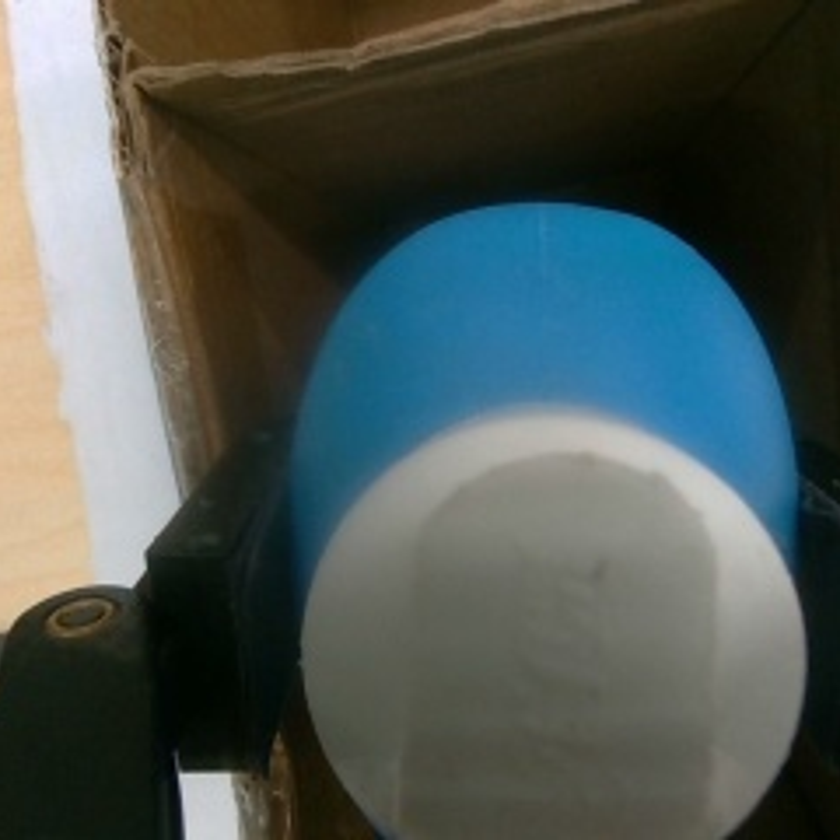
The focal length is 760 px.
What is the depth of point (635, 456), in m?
0.060
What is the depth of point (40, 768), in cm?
5.4
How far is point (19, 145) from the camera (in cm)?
28.8
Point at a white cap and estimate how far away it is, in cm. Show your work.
Location: (554, 635)
Opposite edges: (306, 624), (799, 624)
Apparent size = 799 - 306 = 493 px
True size ≈ 4.1 cm
Distance from the camera = focal length · true size / apparent size = 760 · 4.1 / 493 = 6.3 cm
